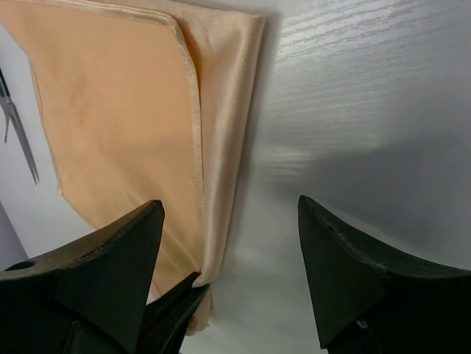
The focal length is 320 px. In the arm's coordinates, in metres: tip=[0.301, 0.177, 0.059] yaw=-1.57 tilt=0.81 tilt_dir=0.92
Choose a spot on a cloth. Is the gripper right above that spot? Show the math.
Cloth: pixel (144, 72)
Where the gripper would land: (267, 182)
Offset right in the picture: about -0.090 m
Offset up in the picture: about 0.051 m
Picture right, in the arm's axes = (cos(yaw), sin(yaw)) = (cos(-1.57), sin(-1.57)) = (0.001, -1.000)
Picture up, in the arm's axes = (-sin(yaw), cos(yaw)) = (1.000, 0.001)
Move = offset right * picture right + offset up * picture up = -0.090 * (0.001, -1.000) + 0.051 * (1.000, 0.001) = (0.051, 0.090) m
Target = tip + move = (0.301, 0.177) + (0.051, 0.090) = (0.352, 0.267) m
Length of the move = sqrt(0.051^2 + 0.090^2) = 0.103 m
Lined up (within 0.02 m)? 0.103 >= 0.02, so no
